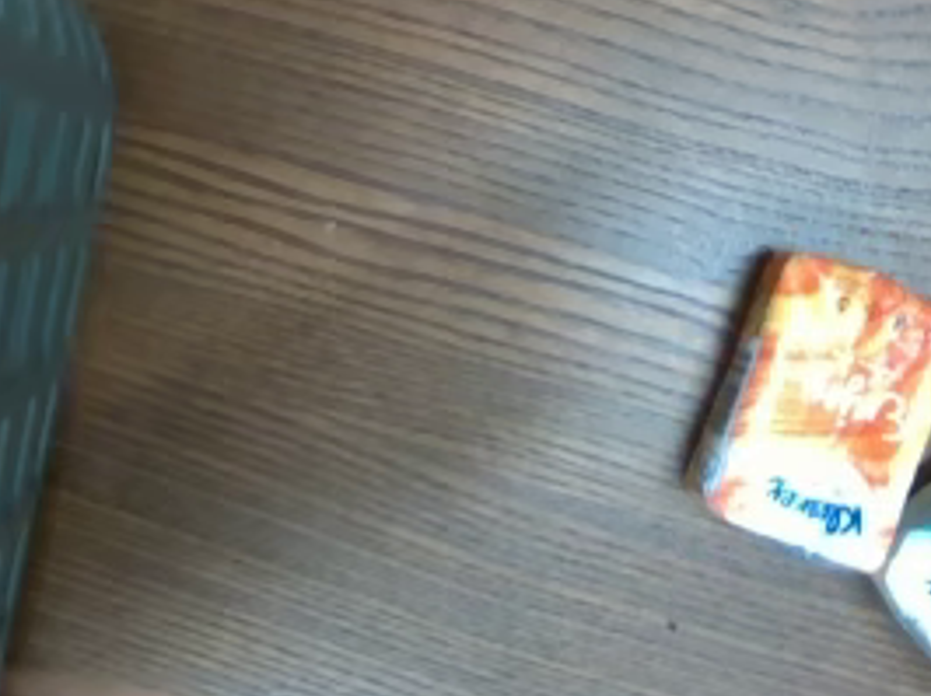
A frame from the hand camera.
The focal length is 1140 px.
Operator: Tell me how wide the orange pack is. [m]
Robot: 0.054
Operator: i need the depth for the orange pack
[m]
Robot: 0.308
Operator: how long is the orange pack
[m]
Robot: 0.077
